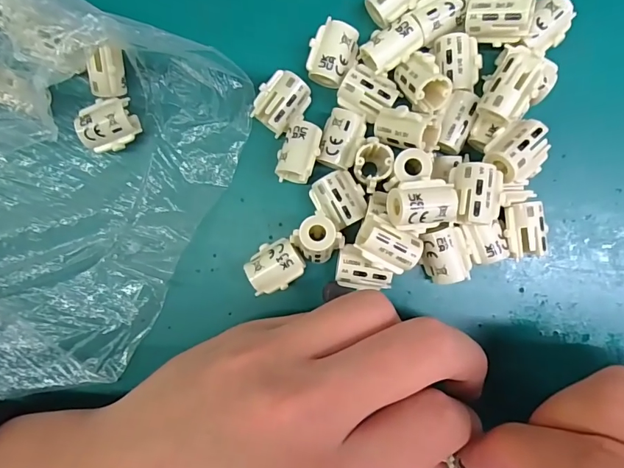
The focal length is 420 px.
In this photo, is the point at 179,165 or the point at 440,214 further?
the point at 179,165

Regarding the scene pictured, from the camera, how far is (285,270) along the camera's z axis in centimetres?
16.6

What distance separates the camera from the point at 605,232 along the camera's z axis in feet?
0.578

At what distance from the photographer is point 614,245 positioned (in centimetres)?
17.6

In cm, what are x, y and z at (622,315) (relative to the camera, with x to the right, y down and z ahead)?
(12.8, 3.3, 17.8)

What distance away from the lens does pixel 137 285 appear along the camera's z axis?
7.05 inches

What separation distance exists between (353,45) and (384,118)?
0.032m

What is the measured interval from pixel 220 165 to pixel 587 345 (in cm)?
17.1

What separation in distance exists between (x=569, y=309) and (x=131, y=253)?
0.185m

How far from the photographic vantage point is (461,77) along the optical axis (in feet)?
0.533

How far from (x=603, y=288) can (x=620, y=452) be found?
0.272ft

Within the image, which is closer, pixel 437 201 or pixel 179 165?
pixel 437 201

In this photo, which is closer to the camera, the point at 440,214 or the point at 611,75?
the point at 440,214

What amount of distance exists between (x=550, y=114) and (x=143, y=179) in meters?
0.170

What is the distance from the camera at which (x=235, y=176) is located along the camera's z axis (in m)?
0.178

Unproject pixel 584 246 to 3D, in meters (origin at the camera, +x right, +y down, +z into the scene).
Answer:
(0.112, 0.005, 0.177)

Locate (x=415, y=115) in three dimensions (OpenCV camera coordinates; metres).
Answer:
(0.037, -0.043, 0.154)

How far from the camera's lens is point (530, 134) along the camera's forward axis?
6.05 inches

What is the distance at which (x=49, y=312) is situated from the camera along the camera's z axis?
18.1 centimetres

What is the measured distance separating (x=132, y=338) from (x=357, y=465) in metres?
0.114

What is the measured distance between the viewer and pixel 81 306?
181 millimetres
